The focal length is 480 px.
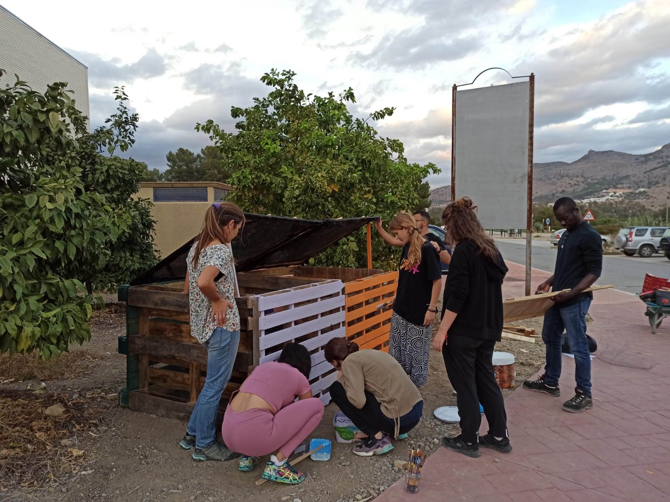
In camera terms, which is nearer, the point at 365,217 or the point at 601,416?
the point at 601,416

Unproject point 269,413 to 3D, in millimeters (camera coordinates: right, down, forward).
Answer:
(-413, 1022, 3031)

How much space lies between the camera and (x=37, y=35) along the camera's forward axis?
51.9 feet

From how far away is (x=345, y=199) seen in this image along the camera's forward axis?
684 centimetres

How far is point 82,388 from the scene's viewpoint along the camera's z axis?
4.68 metres

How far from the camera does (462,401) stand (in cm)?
346

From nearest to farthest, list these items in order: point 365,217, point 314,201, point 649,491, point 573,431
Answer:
point 649,491 → point 573,431 → point 365,217 → point 314,201

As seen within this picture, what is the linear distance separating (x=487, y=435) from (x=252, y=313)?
6.43ft

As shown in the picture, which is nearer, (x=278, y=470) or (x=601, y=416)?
(x=278, y=470)

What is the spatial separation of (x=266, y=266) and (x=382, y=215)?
6.60 ft

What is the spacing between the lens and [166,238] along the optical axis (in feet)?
45.9

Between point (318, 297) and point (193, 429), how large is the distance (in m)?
1.43

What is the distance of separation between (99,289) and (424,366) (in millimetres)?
6274

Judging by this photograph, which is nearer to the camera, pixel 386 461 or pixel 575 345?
pixel 386 461

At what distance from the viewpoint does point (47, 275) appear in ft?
10.3

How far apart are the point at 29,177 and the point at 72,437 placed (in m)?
1.93

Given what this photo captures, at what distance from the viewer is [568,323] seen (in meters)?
4.38

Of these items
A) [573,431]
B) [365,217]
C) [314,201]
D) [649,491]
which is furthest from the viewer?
[314,201]

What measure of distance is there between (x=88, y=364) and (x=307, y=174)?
11.5ft

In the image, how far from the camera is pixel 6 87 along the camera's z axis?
3271 millimetres

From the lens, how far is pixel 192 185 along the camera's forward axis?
14477mm

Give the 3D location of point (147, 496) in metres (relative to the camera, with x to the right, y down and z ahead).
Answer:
(-1.13, 1.49, 2.92)

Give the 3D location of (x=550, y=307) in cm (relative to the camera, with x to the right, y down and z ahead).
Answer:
(203, 53, 455)
